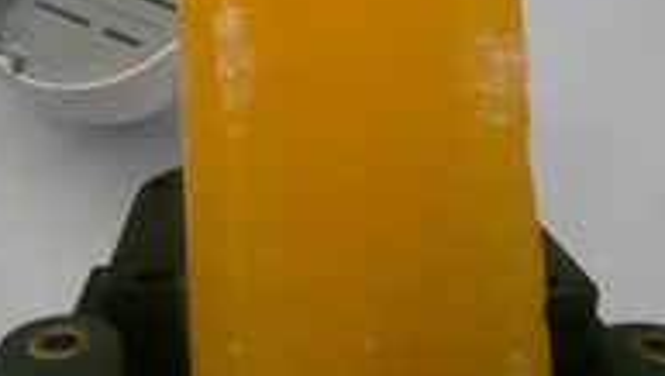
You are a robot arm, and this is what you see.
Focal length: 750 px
### How much distance separates the camera from the orange soap bar at (360, 263) in inches?
2.9 inches

### How much distance separates the camera from the point at (508, 339) in inches?
2.9 inches

### How much distance separates the camera from the point at (356, 184) in inches?
2.9 inches

